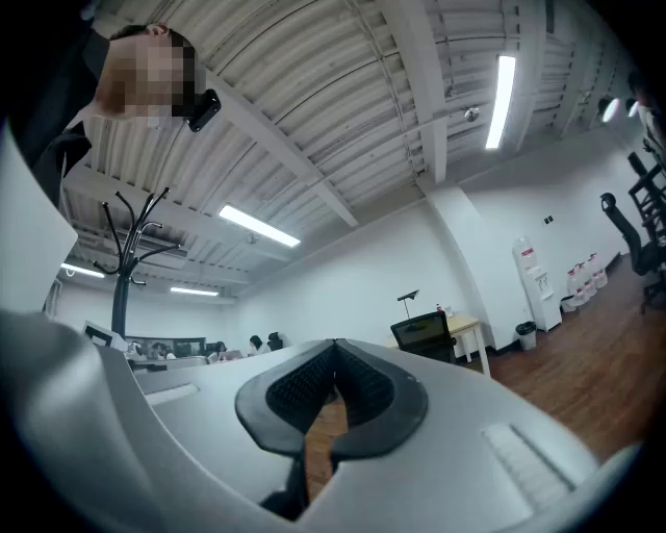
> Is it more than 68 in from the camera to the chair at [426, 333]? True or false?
false
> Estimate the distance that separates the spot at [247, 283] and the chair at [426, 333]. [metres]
4.842 m
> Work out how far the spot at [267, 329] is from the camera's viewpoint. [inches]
148.6 in
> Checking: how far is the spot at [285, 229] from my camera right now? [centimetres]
308.4 cm
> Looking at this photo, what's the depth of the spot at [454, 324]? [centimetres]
131.1 cm
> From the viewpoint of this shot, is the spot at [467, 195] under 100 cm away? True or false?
false
